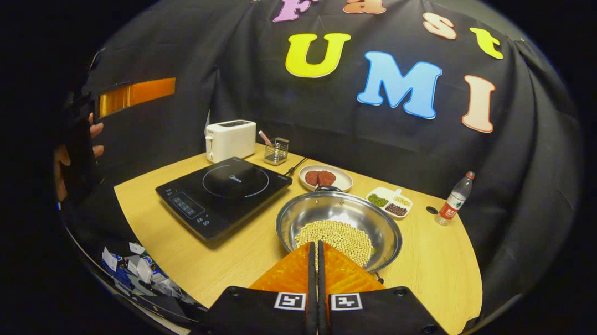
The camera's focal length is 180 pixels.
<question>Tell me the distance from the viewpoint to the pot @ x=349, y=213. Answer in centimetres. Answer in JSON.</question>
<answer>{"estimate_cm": 44.4}</answer>
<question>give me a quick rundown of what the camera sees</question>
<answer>A gripper with orange fingers points at a light wooden table holding kitchen items, including a cooktop, a toaster, a metal bowl of small pale yellow pieces, a plate, a divided dish and a bottle. Black fabric hangs behind it with big colorful letters on it. Some crumpled wrappers or packets are off to the lower left.</answer>
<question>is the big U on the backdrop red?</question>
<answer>No, it's yellow.</answer>
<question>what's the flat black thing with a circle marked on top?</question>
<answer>It's an induction cooktop.</answer>
